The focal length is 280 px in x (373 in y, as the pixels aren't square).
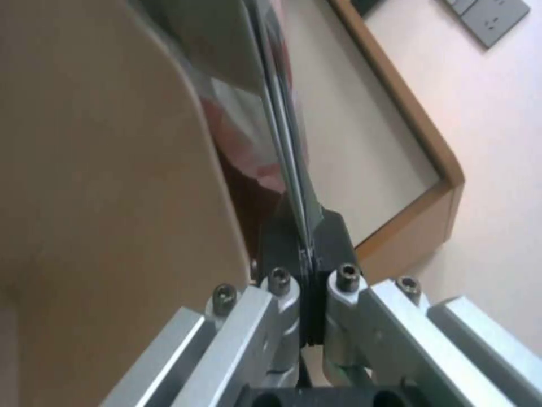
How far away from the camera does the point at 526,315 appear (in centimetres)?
48.8

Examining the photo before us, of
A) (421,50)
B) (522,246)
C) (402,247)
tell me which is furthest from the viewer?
(421,50)

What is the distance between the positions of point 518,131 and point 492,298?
250 mm

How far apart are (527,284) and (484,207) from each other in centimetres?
12.2

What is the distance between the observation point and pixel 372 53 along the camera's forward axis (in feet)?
1.163

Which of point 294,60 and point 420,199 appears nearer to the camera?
point 420,199

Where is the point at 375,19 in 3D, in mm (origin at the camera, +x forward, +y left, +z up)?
(726, -275, 364)

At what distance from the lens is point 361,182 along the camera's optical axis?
351mm

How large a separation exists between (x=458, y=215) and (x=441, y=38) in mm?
312

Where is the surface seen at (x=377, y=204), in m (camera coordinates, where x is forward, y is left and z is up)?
(0.336, -0.130, -0.003)

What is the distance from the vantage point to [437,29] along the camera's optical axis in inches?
25.09

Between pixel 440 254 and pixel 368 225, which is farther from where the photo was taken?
pixel 440 254

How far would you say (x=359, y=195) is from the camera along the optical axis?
0.350 meters

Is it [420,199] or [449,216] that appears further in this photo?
[449,216]

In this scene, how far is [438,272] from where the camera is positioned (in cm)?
56.3

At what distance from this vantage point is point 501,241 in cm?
52.2

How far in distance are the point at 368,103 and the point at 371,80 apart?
2.5 centimetres

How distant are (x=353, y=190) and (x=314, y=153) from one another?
72 millimetres

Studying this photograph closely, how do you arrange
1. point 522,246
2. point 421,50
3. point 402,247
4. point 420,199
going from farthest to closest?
point 421,50 > point 522,246 > point 402,247 > point 420,199

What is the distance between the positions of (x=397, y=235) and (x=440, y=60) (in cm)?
46.3

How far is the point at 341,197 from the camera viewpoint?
36.1 centimetres

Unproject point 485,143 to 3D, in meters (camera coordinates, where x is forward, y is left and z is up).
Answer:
(0.558, -0.437, 0.089)

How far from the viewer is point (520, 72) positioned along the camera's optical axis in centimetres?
54.6
